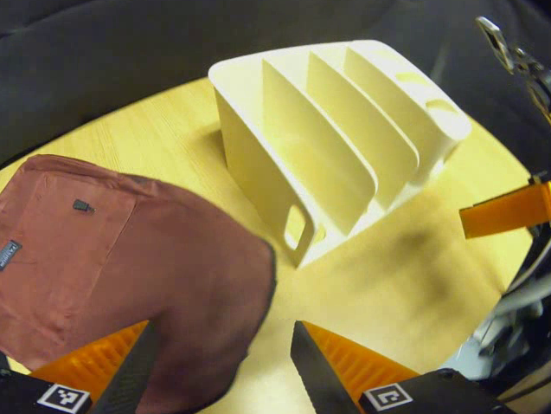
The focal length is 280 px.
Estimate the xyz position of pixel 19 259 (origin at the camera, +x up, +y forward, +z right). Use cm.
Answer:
(-7.5, 24.0, -32.9)

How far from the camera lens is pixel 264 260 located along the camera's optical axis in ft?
1.107

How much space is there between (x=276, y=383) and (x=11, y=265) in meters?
0.388

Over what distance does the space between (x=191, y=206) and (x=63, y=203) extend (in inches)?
7.25

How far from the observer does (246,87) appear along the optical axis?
0.364 metres

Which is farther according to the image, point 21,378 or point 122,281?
point 122,281

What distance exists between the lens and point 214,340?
0.884 feet

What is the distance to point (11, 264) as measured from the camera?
23.1 centimetres

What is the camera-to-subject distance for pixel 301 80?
40.4cm

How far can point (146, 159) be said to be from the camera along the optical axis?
1.513 feet

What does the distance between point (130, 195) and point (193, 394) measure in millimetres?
297

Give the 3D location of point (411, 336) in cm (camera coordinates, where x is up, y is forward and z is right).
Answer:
(-19.8, 32.2, 20.6)

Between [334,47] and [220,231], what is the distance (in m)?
0.375

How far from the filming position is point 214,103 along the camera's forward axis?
55.6 centimetres

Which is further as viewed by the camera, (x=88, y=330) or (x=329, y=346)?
(x=88, y=330)

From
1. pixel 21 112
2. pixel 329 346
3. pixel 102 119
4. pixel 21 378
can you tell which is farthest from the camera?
pixel 102 119

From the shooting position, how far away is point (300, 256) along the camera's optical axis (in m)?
0.338

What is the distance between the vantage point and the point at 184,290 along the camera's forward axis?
0.285 m

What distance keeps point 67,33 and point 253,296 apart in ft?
1.813

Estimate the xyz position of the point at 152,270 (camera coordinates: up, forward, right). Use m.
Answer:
(-0.084, 0.288, -0.140)

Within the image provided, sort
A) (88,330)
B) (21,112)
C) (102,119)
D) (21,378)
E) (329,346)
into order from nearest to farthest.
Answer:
(21,378) < (329,346) < (88,330) < (21,112) < (102,119)

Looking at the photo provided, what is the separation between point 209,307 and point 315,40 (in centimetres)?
79.5

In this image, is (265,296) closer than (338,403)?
No
